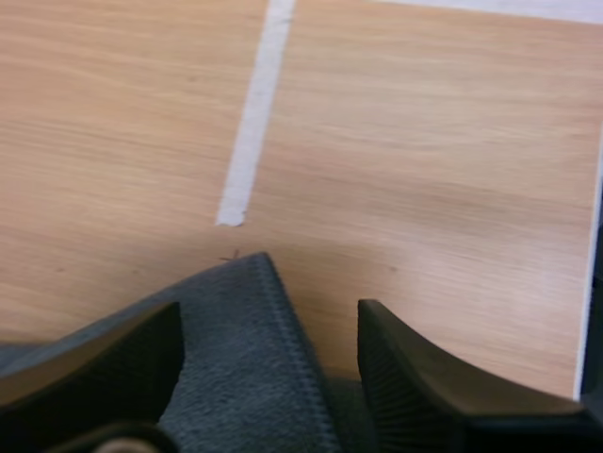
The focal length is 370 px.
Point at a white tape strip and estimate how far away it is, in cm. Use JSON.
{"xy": [279, 14], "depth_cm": 16.8}
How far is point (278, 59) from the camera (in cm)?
16.5
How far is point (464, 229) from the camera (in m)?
0.148
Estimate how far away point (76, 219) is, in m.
0.165
